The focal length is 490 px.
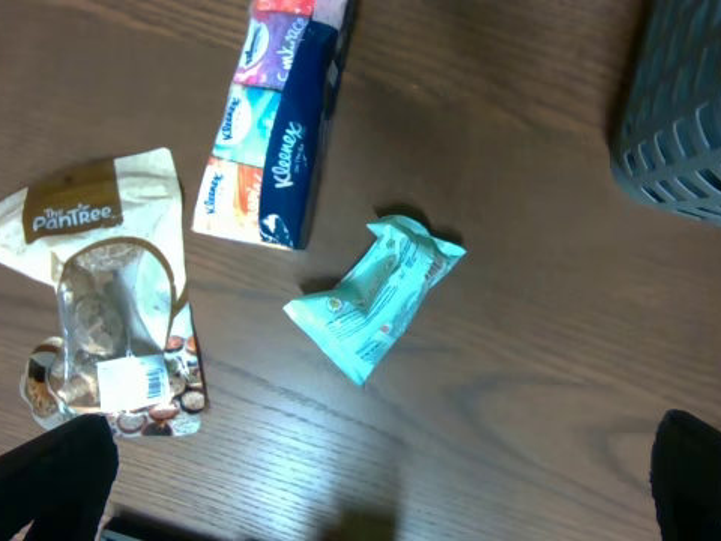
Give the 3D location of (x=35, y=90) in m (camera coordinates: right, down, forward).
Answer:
(-0.271, -0.149, 0.393)

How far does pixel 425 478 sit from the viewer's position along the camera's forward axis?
15.13 inches

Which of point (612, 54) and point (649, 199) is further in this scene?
point (612, 54)

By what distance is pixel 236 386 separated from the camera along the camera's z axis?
387 mm

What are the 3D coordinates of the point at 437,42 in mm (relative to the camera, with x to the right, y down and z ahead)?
(61, -181, 390)

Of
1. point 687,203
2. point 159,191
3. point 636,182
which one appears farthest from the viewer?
point 159,191

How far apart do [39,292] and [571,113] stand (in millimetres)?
453

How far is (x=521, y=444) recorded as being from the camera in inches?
15.12

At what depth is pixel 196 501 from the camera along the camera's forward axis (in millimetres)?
386

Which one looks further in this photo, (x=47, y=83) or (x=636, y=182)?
(x=47, y=83)

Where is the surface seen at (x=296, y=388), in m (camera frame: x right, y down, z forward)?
(-0.051, 0.094, 0.387)

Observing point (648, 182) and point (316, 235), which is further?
point (316, 235)

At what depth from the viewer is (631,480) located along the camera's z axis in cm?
38.3

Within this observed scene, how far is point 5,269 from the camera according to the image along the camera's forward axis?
1.282ft

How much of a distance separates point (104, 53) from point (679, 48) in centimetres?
41.5

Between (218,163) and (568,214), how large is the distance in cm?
26.8

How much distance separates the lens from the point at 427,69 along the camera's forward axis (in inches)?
15.34

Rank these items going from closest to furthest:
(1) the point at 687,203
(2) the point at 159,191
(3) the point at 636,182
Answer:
(1) the point at 687,203 < (3) the point at 636,182 < (2) the point at 159,191

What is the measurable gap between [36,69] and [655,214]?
514 millimetres

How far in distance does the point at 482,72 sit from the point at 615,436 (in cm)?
30.3

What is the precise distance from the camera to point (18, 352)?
15.33 inches

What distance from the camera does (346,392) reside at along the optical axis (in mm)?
386

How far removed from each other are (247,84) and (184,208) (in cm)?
11.6
